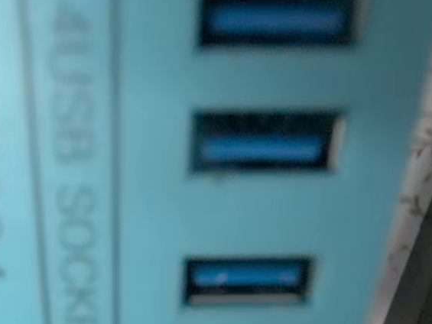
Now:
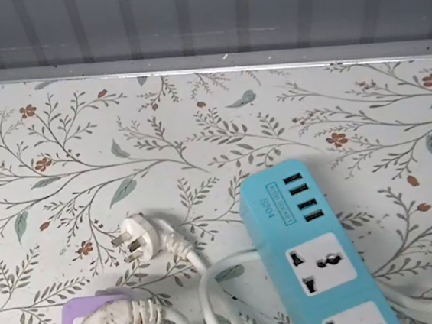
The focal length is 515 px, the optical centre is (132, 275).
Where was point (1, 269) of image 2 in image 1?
out of view
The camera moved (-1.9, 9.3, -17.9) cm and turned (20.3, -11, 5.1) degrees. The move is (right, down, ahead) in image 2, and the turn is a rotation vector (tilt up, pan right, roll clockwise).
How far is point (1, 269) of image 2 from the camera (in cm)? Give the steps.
Same point in image 1: out of view, so can't triangulate
Estimated depth ~ 43.8 cm
